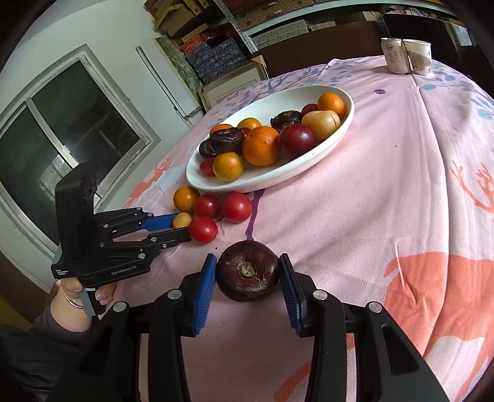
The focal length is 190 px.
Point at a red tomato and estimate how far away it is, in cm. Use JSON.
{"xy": [237, 207], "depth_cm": 17.6}
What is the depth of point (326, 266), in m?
0.12
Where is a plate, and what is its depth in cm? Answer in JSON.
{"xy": [297, 95], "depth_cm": 28.4}
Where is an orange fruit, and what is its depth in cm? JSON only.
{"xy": [259, 147], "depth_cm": 19.3}
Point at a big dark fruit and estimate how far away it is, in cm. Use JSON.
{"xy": [247, 270], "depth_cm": 11.0}
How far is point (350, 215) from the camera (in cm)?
13.4
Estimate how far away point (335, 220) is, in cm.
13.9
